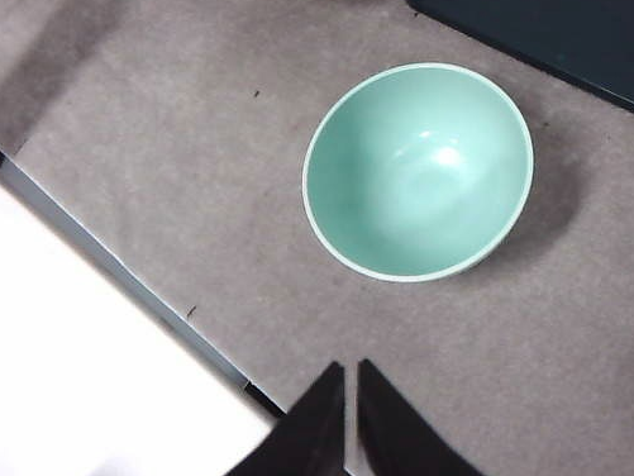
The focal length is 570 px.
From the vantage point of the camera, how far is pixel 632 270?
11.39 inches

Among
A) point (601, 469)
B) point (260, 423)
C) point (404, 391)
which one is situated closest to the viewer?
point (601, 469)

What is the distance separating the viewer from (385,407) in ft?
0.319

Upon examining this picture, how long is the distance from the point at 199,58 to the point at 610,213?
12.10 inches

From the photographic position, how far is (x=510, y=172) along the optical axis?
281 millimetres

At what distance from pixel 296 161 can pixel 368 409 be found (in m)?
0.298

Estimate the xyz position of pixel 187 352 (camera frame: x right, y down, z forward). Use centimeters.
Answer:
(-8.3, 7.4, 37.3)

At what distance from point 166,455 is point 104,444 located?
4.7 centimetres

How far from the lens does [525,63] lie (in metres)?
0.343

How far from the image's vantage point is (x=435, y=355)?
0.314m

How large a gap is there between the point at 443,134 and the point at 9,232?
1.123ft

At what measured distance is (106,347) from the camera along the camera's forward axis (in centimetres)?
39.6

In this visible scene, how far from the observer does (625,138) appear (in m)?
0.309

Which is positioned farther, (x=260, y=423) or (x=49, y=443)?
(x=49, y=443)

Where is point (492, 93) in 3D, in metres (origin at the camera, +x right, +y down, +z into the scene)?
(0.087, -0.072, 0.278)

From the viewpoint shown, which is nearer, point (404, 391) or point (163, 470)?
point (404, 391)

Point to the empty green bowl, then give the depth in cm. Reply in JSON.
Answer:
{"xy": [418, 172], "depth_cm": 33.8}

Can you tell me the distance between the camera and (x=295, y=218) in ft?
1.215
